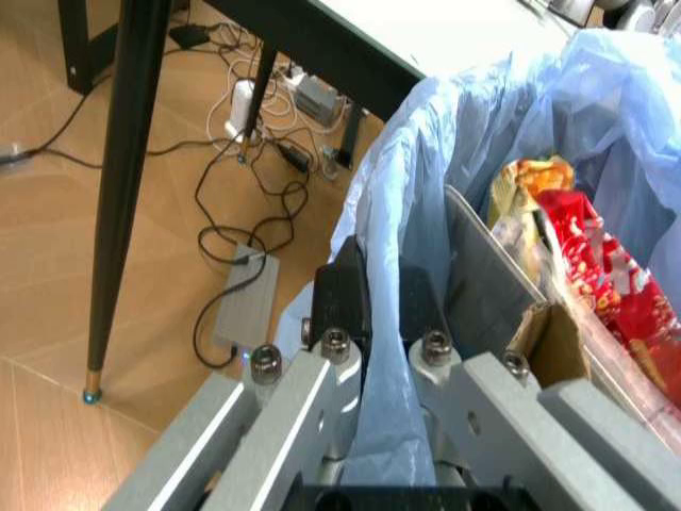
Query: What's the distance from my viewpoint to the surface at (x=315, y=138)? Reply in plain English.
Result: Roughly 150.7 centimeters.
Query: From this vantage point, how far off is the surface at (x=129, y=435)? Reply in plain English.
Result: I'd say 71.0 centimeters.
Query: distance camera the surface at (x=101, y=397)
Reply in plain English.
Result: The depth is 72.3 centimeters.
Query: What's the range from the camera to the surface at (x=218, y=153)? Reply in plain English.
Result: 122.6 centimeters from the camera.
